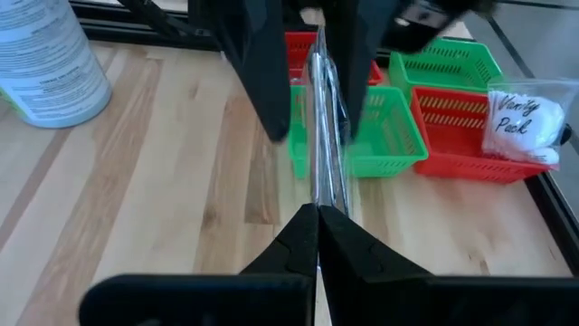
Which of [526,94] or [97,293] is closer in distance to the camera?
[97,293]

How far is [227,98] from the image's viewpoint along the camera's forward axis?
41.6 cm

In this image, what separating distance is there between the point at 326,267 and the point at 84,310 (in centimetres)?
6.5

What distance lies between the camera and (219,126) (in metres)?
0.385

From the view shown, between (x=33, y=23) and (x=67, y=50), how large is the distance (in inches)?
1.49

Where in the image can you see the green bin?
[389, 127]

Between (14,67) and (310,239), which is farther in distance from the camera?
(14,67)

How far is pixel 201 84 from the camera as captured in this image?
426mm

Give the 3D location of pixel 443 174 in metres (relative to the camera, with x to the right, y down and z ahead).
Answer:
(0.190, 0.012, 0.363)

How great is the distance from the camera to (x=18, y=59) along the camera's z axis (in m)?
0.278

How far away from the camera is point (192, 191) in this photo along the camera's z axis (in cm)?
32.7

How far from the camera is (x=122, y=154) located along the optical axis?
345 millimetres

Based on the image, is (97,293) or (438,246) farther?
(438,246)

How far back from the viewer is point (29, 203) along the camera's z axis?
0.300 metres

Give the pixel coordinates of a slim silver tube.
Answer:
[322,136]

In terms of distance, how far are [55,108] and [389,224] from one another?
1.311 ft

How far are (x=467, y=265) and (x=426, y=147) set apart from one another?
0.133 meters

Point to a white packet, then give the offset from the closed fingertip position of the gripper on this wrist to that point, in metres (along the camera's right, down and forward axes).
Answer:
(524,122), offset (0.256, -0.066, 0.223)

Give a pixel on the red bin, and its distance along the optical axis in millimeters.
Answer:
(470, 136), 415 millimeters

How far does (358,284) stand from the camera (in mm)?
61

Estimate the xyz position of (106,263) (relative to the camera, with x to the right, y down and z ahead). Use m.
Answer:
(-0.174, 0.093, 0.275)
